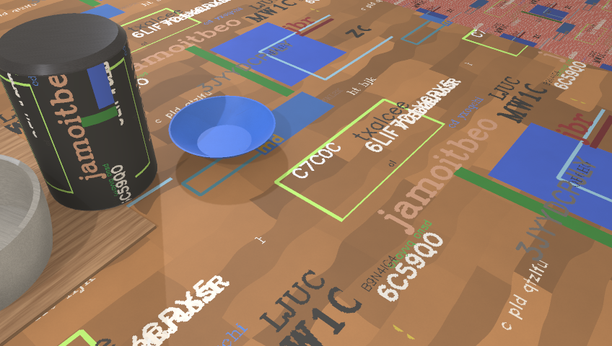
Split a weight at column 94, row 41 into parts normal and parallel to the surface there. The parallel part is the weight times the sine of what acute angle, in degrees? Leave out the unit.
0

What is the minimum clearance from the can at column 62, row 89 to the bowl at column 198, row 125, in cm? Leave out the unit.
1.4

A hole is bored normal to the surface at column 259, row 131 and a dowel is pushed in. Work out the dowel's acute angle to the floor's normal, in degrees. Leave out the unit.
39

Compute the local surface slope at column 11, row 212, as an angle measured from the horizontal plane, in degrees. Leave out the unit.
0

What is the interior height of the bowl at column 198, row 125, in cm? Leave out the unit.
1.6

